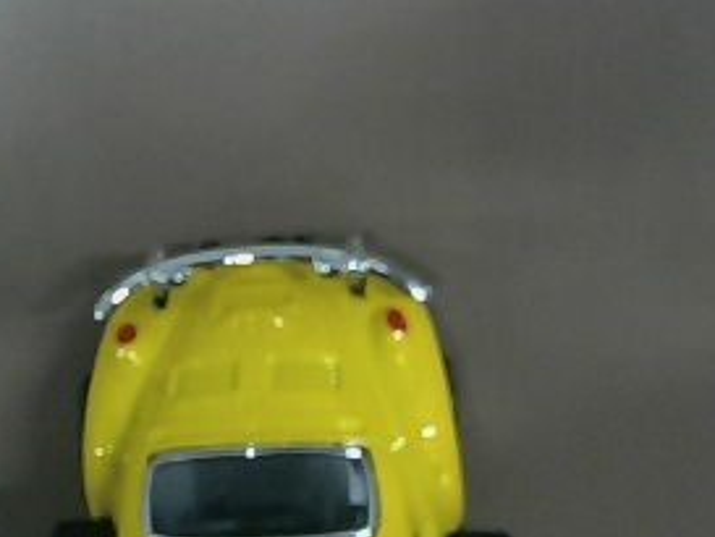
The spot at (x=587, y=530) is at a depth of 6.7 inches.
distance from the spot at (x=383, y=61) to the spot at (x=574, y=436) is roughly 2.2 inches
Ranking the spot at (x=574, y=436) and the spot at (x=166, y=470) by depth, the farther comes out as the spot at (x=574, y=436).
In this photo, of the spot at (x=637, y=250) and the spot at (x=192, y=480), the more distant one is the spot at (x=637, y=250).
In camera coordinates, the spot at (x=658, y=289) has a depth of 6.3 inches.
